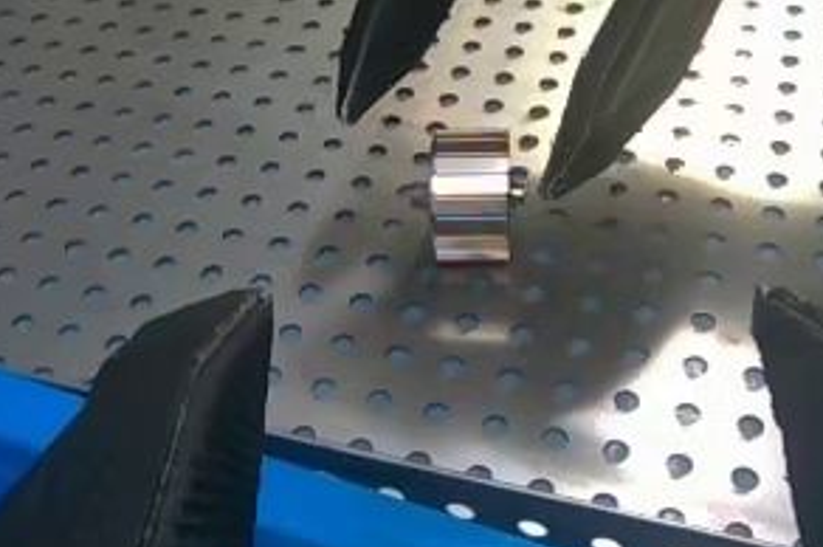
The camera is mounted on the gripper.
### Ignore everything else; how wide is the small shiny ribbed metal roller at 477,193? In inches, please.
0.9 inches or so.

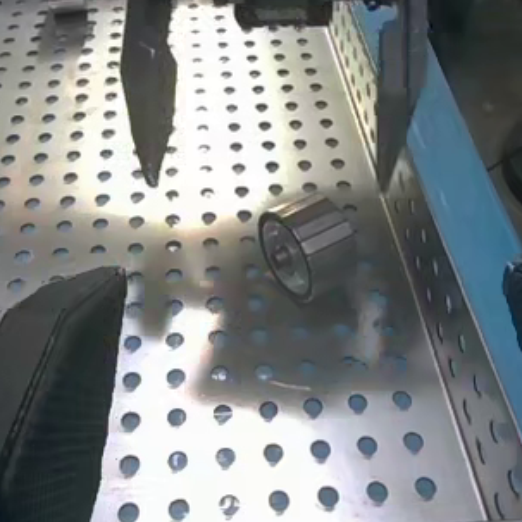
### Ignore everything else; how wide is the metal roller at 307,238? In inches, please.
1.3 inches or so.

